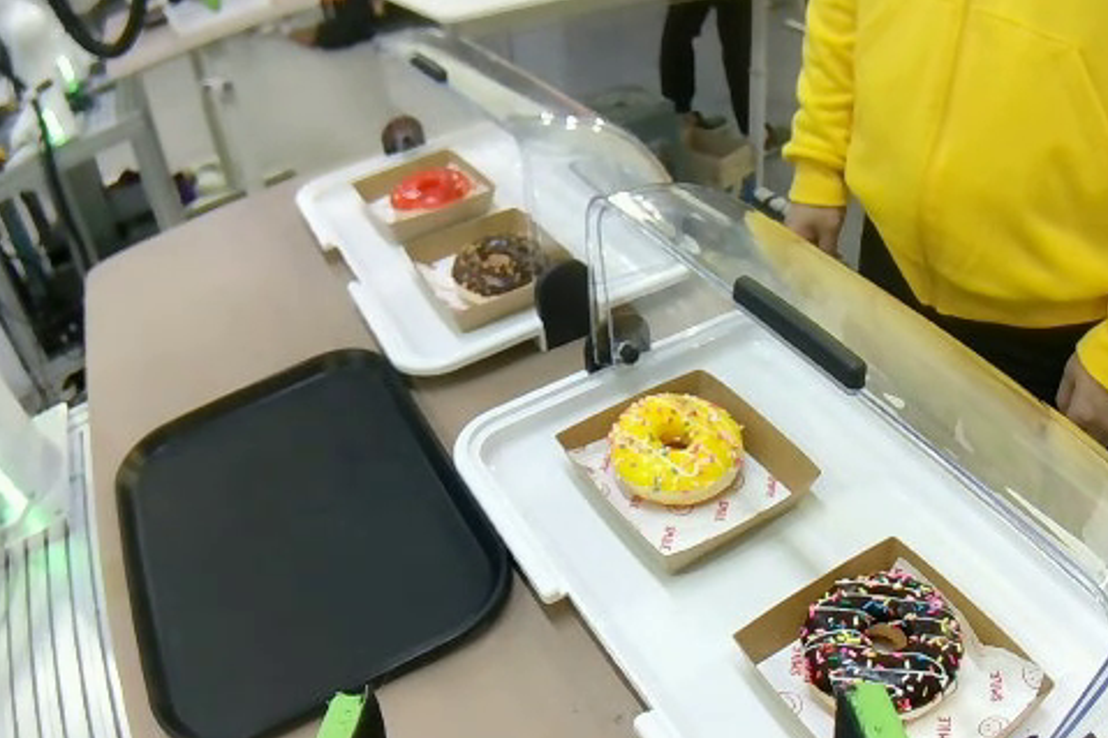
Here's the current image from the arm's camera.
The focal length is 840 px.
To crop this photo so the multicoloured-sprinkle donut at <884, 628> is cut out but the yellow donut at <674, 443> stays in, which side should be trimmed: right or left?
Right
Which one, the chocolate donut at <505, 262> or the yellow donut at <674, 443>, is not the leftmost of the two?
The yellow donut
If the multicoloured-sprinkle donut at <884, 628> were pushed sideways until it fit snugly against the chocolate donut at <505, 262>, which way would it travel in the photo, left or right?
Left
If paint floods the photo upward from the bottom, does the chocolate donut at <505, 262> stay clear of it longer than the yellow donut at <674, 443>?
Yes
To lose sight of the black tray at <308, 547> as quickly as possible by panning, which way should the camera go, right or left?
Right
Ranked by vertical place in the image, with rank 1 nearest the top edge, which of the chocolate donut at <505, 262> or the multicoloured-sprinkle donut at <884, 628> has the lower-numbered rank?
The chocolate donut
